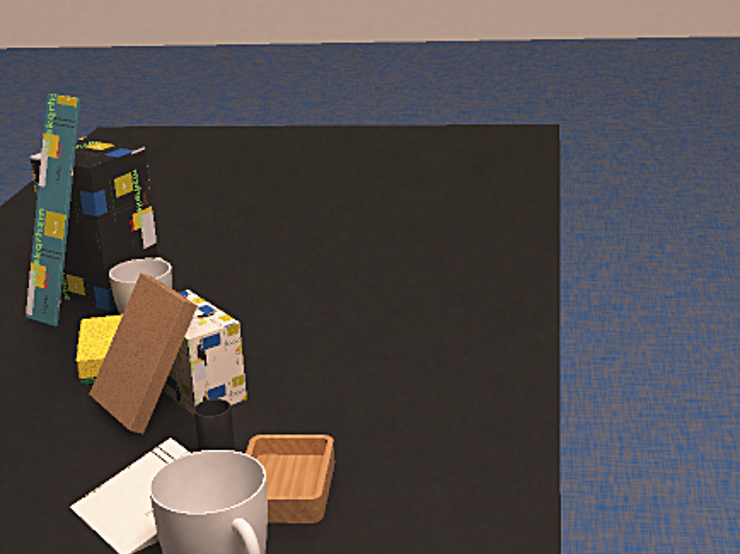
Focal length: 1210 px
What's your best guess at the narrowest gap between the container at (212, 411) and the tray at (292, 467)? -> 2.1 cm
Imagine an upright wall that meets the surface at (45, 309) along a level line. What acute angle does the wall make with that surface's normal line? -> 72 deg
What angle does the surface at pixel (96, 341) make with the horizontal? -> 0 deg
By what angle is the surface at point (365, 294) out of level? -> 0 deg
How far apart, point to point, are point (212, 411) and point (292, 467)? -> 9.6 cm
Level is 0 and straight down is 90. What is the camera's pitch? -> 23 deg
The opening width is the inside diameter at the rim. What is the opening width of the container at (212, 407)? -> 3.1 cm
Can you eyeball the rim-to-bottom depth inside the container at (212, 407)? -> 4.5 cm
